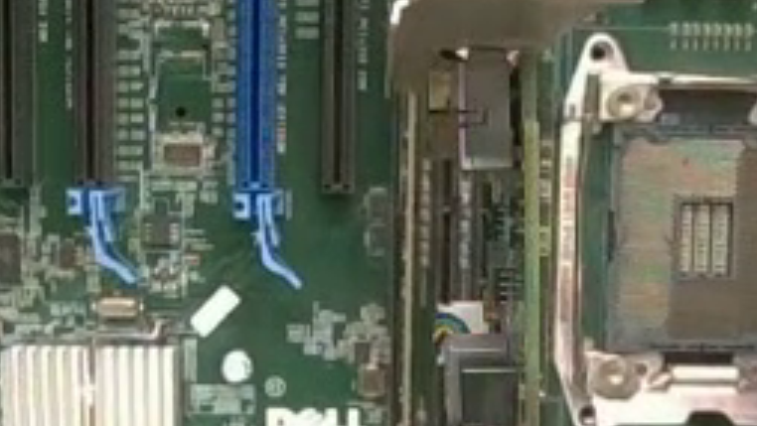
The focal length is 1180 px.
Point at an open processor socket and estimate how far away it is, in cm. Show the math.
Position in the image: (704, 233)
Opposite edges: (700, 414), (705, 74)
Size in pixels = √((705 − 700)² + (414 − 74)²) = 340 px
Real size ≈ 8.7 cm
Depth = focal length × real size ÷ size in pixels = 1180 × 8.7 ÷ 340 = 30.2 cm
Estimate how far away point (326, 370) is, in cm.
30.7
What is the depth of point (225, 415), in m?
0.31
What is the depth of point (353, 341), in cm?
30.6
